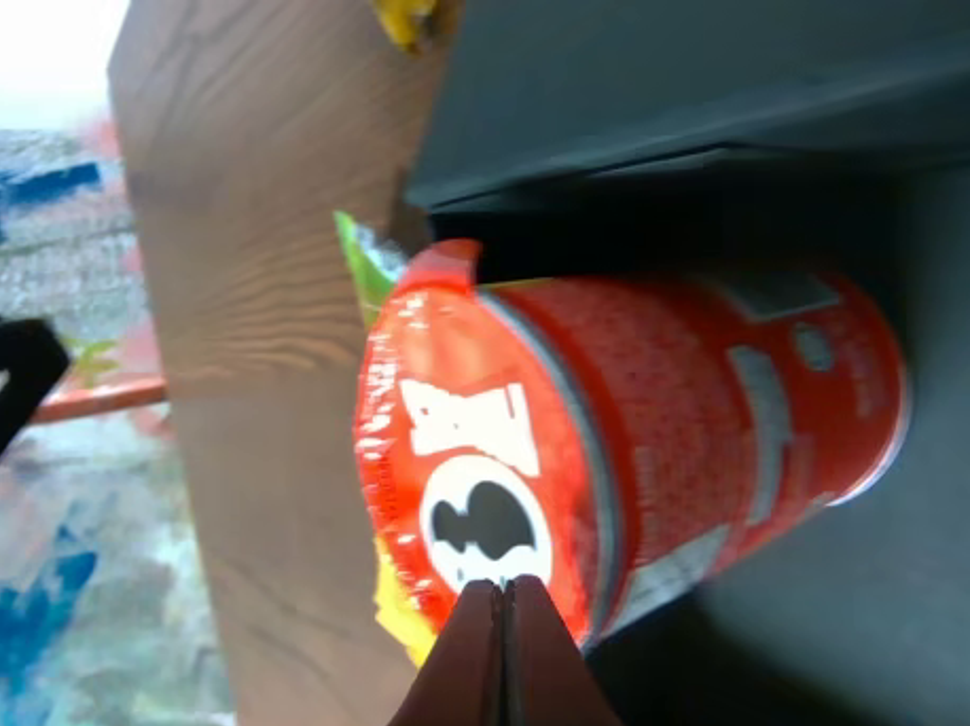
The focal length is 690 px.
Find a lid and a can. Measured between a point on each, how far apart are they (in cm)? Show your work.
Lid: at (473, 447), depth ~ 11.5 cm
Can: at (615, 424), depth ~ 10.0 cm
Offset across the image ~ 2.2 cm
Depth offset = 11.5 - 10.0 = 1.5 cm
Distance = sqrt(offset across the image**2 + depth offset**2) = sqrt(2.2**2 + 1.5**2) = 2.7 cm
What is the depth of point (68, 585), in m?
0.933
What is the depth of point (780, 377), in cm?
12.4
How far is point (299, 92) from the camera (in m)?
0.374
